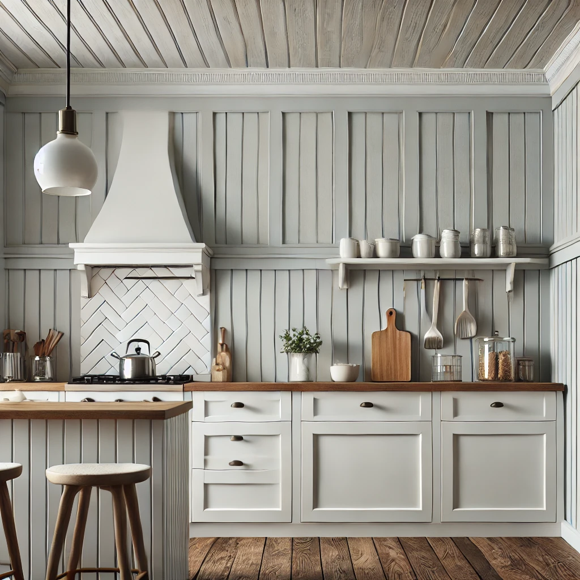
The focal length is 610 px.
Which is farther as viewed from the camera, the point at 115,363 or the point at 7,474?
the point at 115,363

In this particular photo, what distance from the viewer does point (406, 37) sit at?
3.51 metres

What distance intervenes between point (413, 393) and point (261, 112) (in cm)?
205

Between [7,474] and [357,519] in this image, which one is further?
[357,519]

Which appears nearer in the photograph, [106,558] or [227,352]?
[106,558]

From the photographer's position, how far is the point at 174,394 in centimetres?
354

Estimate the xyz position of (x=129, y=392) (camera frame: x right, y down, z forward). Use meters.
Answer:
(-0.93, 0.60, 3.54)

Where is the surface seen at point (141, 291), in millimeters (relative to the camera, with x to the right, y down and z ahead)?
(-970, 13, 3988)

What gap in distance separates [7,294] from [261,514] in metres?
2.18

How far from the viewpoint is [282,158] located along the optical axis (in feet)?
13.2

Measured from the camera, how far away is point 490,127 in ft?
13.2

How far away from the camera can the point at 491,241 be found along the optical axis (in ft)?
13.1

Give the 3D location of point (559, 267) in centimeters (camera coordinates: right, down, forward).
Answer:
(167, -14, 379)

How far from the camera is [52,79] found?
4.03m

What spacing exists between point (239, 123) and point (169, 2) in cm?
102

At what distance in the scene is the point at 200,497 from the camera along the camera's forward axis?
353cm

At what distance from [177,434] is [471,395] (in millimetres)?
1807

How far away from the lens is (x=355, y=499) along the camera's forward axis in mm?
3529

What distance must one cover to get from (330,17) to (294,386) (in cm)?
206

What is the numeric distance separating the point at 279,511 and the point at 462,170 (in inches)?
95.7

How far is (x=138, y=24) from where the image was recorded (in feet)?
11.1
